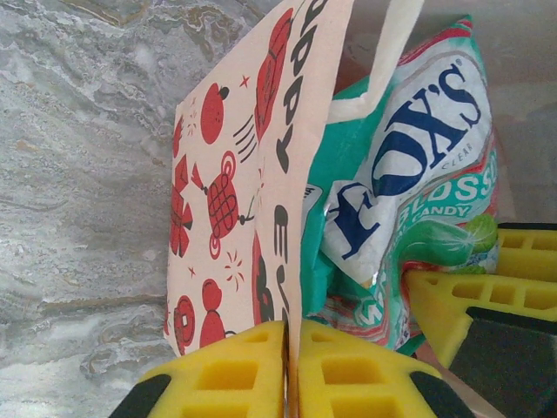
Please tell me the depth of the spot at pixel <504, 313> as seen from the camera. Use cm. 11.8 centimetres.
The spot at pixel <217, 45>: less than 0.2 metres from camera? No.
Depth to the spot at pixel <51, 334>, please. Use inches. 10.7 inches.
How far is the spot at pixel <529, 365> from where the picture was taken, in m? 0.120 metres.
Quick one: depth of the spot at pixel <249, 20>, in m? 0.332 metres.
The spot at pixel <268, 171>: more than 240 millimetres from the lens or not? No.
